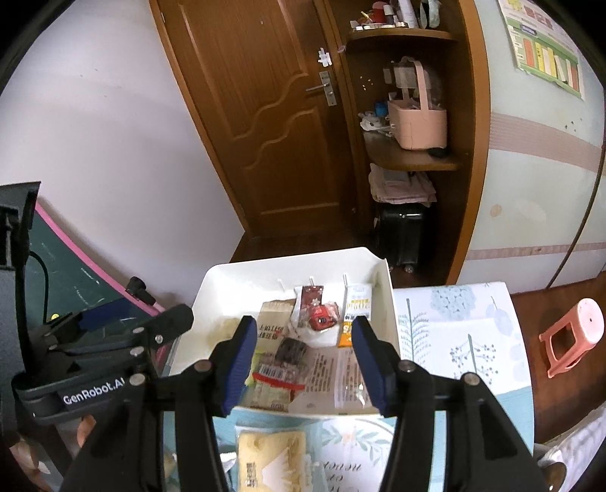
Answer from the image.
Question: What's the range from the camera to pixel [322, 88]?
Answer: Looks like 90.7 centimeters.

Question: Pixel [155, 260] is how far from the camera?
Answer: Its depth is about 89.7 centimeters.

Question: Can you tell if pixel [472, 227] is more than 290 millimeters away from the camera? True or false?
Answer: true

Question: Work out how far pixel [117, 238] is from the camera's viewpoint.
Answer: About 69.8 centimeters from the camera.

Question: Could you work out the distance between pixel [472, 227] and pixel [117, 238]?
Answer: Just about 131.7 centimeters.

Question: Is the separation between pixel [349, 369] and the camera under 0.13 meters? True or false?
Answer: false

